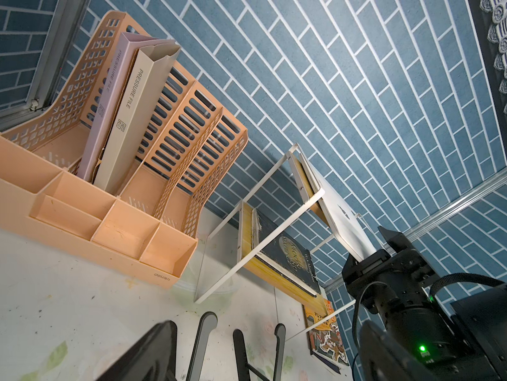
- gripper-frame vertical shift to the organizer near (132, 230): 142 mm down
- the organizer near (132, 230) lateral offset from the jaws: 254 mm to the left
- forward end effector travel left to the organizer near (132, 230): 281 mm
